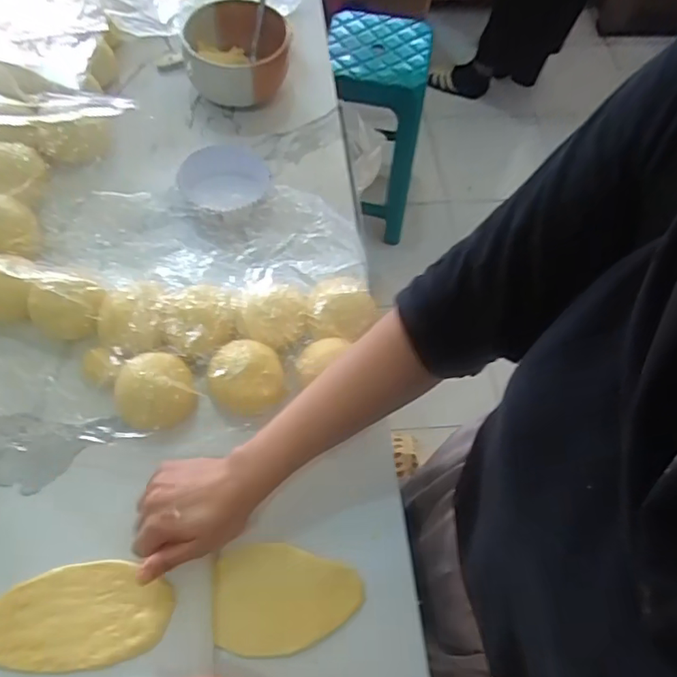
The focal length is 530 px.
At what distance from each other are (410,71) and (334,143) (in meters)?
0.830

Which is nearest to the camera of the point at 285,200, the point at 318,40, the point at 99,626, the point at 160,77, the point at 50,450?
the point at 99,626

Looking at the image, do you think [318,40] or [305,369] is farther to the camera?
[318,40]

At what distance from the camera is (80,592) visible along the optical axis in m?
0.381

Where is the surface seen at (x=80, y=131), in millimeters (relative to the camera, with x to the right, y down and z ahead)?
(-262, -199, 551)

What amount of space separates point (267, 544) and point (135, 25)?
0.654 metres

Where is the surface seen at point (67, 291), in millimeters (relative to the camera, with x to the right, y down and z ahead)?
(-257, -39, 487)

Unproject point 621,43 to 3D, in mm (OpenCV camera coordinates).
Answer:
(966, -983, 2201)

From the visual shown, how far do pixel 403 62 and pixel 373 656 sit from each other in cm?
139.0

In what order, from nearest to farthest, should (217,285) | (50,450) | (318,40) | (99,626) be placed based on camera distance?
(99,626) < (50,450) < (217,285) < (318,40)

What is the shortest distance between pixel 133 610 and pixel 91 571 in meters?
0.049

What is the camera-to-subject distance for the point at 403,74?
56.39 inches

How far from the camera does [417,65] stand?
144.5 cm

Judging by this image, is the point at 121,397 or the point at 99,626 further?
the point at 121,397

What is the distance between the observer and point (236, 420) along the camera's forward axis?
1.523 ft

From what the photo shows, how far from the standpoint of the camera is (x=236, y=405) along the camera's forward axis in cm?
46.5

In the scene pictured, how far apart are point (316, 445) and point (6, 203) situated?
40.5 cm

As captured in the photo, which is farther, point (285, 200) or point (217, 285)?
point (285, 200)

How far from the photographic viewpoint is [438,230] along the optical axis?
1719 millimetres

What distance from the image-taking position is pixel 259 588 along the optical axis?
0.401m

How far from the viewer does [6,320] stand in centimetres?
49.9

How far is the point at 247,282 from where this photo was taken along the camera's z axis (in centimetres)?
52.7

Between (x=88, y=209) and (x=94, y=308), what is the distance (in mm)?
124
